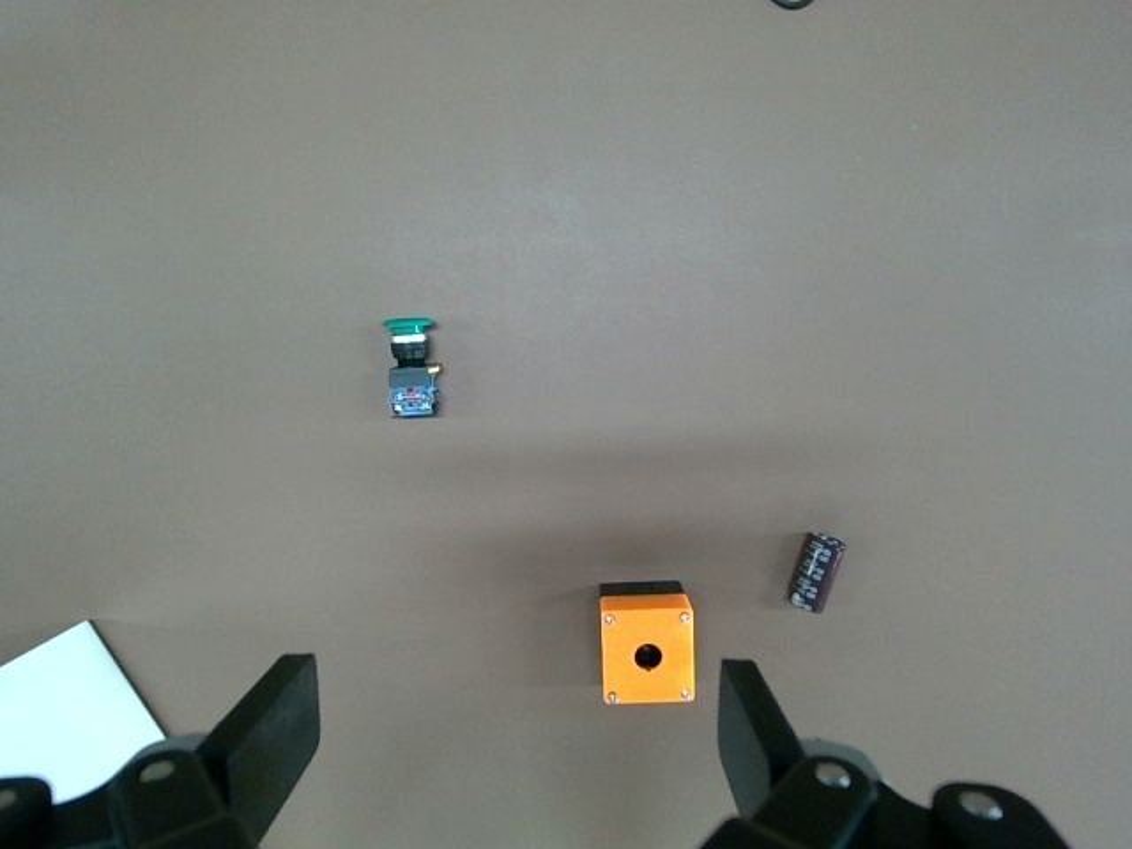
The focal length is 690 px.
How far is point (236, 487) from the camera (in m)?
0.586
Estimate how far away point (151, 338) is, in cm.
56.9
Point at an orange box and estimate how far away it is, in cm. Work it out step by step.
Location: (646, 614)
Opposite edges: (645, 582), (650, 703)
Apparent size = sqrt((650 - 645)**2 + (703 - 582)**2) = 121 px
Actual size ~ 9.7 cm
Distance from the camera = focal length * actual size / apparent size = 690 * 9.7 / 121 = 55.3 cm
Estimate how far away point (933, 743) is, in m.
0.610
